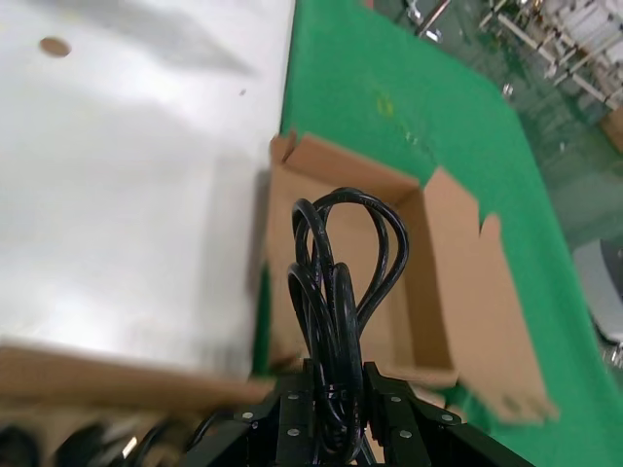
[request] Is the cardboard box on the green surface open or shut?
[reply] It is open, with its flap folded outward.
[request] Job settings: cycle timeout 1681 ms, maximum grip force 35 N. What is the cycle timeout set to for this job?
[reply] 1681 ms
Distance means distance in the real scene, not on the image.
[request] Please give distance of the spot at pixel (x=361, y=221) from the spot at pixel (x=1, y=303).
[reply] Roughly 36 centimetres.
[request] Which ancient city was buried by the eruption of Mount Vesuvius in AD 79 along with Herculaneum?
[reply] Pompeii
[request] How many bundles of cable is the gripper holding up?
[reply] Just one.
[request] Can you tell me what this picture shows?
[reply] A black gripper holds a coiled bundle of black cable above an open cardboard box on a green surface, next to a white tabletop.
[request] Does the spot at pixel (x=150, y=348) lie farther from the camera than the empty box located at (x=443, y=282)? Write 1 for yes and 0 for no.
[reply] 0
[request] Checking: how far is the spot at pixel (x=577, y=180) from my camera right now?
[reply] Roughly 312 centimetres.
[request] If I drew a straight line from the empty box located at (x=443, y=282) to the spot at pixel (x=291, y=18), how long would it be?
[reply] Roughly 50 centimetres.
